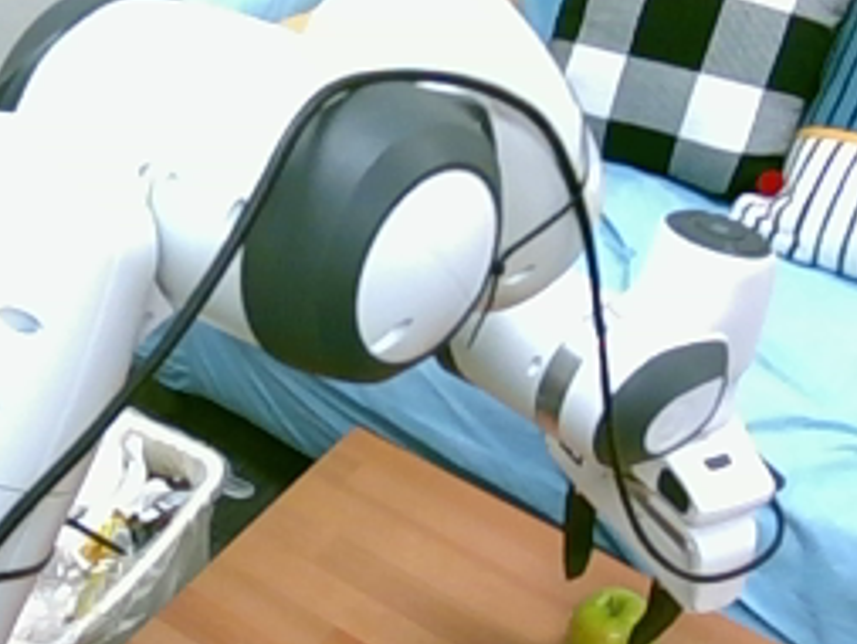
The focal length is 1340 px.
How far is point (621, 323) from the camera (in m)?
0.811
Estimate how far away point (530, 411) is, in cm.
85.1
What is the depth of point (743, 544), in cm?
90.5
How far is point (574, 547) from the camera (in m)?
1.076
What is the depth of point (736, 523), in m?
0.902
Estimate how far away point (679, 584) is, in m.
0.937
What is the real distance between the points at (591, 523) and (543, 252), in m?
0.477
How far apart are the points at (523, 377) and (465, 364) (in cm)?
4.8
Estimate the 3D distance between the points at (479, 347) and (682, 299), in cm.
12.6
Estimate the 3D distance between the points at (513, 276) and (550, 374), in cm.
20.9
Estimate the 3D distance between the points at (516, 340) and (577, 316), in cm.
4.0
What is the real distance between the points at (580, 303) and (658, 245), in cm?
6.4
